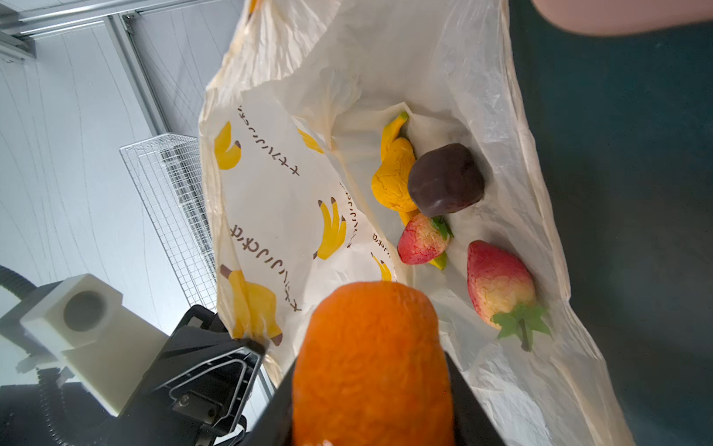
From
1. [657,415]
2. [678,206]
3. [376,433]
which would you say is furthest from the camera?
[657,415]

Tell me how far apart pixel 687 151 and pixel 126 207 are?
848 millimetres

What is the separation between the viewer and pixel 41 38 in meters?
0.58

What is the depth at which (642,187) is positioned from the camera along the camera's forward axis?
0.13 metres

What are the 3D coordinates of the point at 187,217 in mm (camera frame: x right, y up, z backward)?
(-383, 15, -686)

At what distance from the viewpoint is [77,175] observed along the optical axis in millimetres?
638

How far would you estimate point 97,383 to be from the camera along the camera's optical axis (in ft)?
0.62

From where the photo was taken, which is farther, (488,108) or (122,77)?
(122,77)

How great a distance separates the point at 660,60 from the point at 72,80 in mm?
880

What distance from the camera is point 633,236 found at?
139 millimetres

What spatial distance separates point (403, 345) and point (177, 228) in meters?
0.74

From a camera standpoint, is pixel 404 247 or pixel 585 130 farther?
pixel 404 247

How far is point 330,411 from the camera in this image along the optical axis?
0.07 m

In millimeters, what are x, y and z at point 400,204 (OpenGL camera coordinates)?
(52, 22, -335)

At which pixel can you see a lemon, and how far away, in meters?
[392,179], 0.333 meters

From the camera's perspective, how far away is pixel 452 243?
12.76 inches

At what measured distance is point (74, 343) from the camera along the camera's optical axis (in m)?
0.18

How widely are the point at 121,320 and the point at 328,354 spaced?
19.7 centimetres
